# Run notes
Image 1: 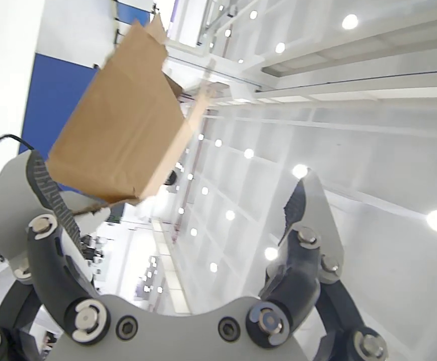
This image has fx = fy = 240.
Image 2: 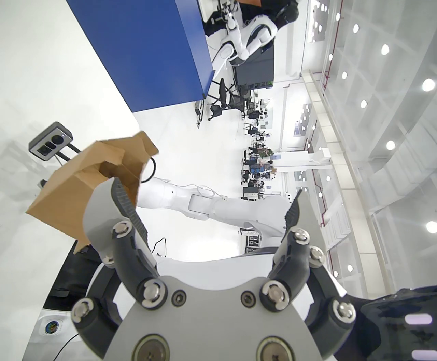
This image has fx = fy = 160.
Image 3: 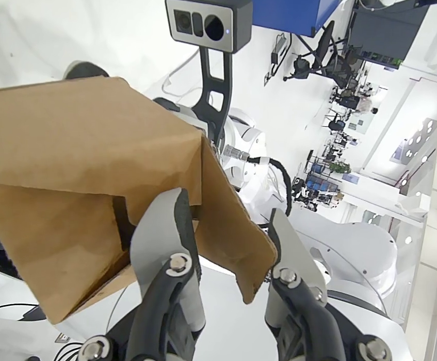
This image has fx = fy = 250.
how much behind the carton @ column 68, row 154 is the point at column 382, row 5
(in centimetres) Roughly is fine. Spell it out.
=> one hundred seventy-four centimetres
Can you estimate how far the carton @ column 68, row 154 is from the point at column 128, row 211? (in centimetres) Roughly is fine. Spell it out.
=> three centimetres
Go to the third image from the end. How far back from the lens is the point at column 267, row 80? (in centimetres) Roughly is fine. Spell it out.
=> six hundred centimetres
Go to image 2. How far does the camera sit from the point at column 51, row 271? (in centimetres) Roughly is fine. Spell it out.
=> thirty-four centimetres
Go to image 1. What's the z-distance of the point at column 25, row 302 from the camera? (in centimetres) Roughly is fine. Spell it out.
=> seven centimetres
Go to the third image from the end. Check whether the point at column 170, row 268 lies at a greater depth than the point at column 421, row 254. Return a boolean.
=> true
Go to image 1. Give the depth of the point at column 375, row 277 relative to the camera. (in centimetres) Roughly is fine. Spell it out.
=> three hundred eighty-nine centimetres
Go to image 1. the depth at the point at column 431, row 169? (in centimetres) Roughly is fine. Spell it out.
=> three hundred fifty-three centimetres
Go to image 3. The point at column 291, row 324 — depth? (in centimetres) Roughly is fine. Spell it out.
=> seven centimetres
